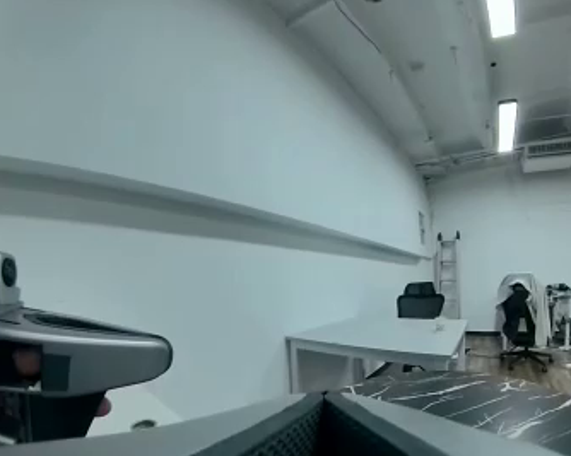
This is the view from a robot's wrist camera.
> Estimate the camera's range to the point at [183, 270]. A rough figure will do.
1.2 metres.
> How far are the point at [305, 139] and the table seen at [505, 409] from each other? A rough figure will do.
1.8 metres.
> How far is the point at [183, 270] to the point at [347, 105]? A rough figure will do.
2.2 metres.
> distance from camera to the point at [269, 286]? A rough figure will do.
1.5 metres.
